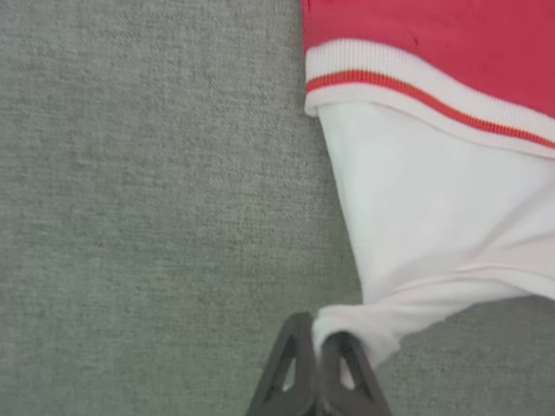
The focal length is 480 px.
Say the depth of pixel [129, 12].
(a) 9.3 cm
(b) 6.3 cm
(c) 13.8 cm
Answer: c
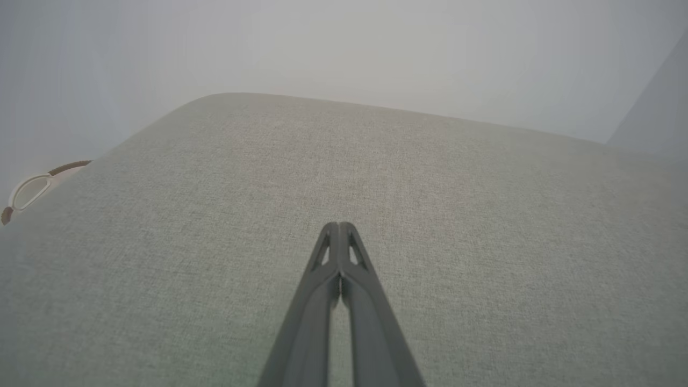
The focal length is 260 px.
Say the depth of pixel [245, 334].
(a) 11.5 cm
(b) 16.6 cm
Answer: b
